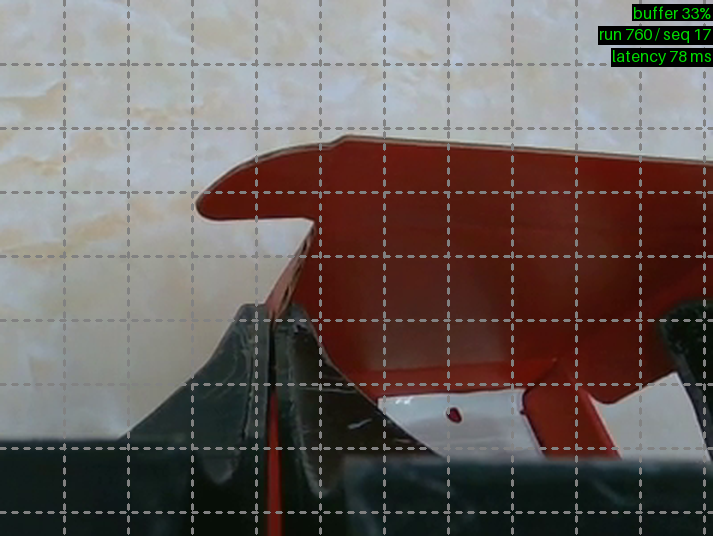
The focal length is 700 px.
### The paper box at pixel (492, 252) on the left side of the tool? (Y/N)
N

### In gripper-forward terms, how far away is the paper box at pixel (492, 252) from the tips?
Approximately 1.7 centimetres

